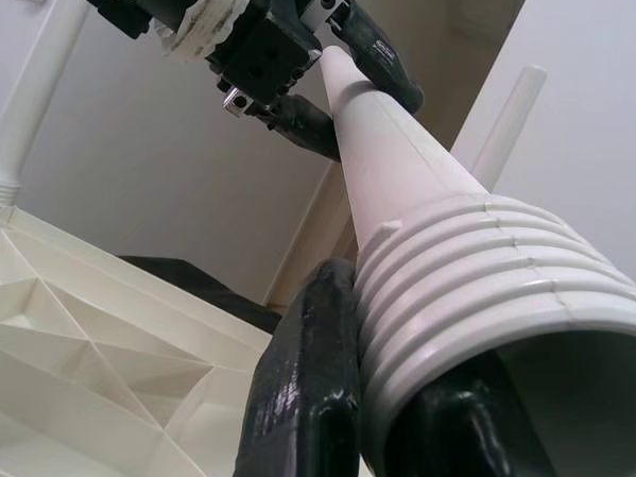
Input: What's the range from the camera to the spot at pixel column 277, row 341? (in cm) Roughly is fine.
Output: 7 centimetres
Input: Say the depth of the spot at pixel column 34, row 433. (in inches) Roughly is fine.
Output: 9 inches
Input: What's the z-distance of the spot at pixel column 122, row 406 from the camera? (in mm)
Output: 258 millimetres
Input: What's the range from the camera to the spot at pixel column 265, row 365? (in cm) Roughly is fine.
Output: 7 centimetres
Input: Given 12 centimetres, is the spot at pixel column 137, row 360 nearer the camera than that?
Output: No
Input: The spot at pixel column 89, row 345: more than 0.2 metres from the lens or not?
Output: Yes
